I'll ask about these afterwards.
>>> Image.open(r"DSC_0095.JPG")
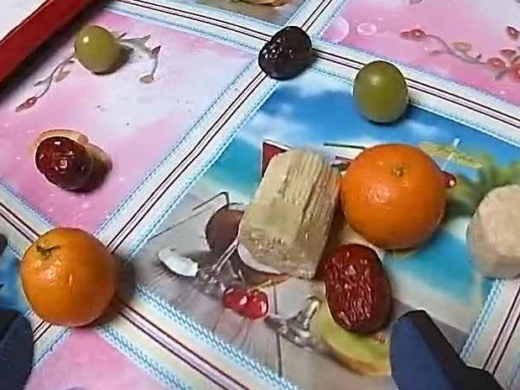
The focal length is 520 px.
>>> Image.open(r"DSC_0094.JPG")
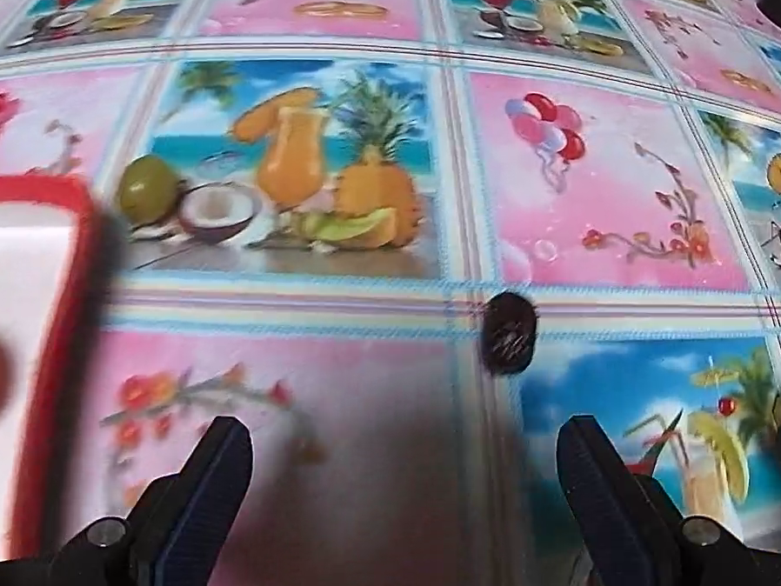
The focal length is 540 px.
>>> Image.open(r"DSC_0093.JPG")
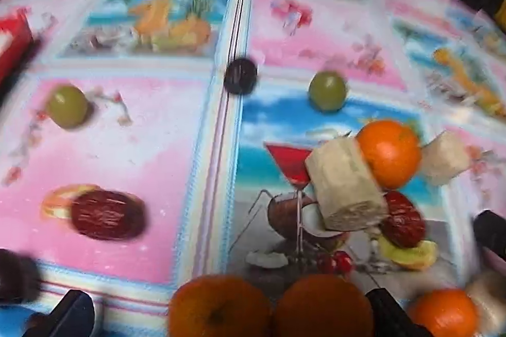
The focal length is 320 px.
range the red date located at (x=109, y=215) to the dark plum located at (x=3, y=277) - 0.054 m
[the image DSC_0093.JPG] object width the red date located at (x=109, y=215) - 0.021 m
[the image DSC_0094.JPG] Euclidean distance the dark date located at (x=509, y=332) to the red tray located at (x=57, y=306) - 0.141 m
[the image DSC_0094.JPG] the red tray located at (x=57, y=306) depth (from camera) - 0.136 m
